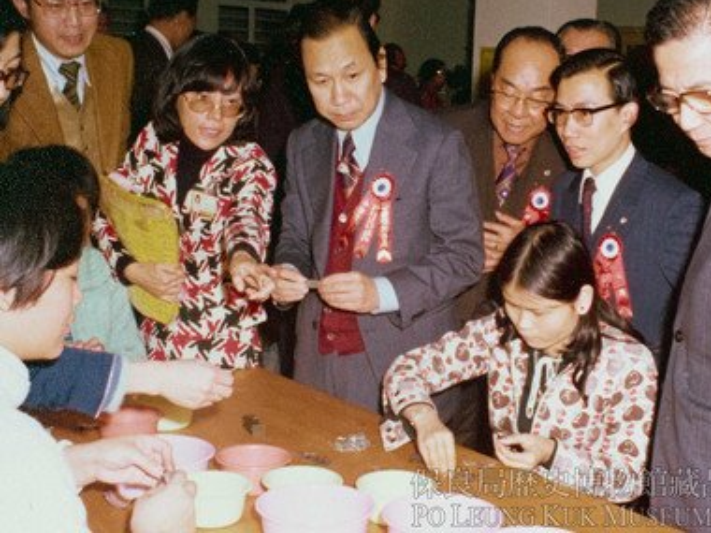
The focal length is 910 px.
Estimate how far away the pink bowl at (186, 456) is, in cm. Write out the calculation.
Edge pixels: (158, 436), (214, 454)
Physical size: about 10.1 cm
Size in pixels = sqrt((214 - 158)^2 + (454 - 436)^2) = 59 px
Depth = focal length * physical size / size in pixels = 910 * 10.1 / 59 = 155.8 cm
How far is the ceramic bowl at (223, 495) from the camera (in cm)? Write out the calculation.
Edge pixels: (195, 489), (250, 489)
Physical size: about 8.5 cm
Size in pixels = 250 - 195 = 55 px
Depth = focal length * physical size / size in pixels = 910 * 8.5 / 55 = 140.6 cm
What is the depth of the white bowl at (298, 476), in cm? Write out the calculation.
Edge pixels: (261, 481), (341, 475)
Physical size: about 13.3 cm
Size in pixels = sqrt((341 - 261)^2 + (481 - 475)^2) = 80 px
Depth = focal length * physical size / size in pixels = 910 * 13.3 / 80 = 151.3 cm
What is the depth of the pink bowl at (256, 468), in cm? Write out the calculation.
Edge pixels: (217, 452), (263, 489)
Physical size: about 10.4 cm
Size in pixels = sqrt((263 - 217)^2 + (489 - 452)^2) = 59 px
Depth = focal length * physical size / size in pixels = 910 * 10.4 / 59 = 160.4 cm
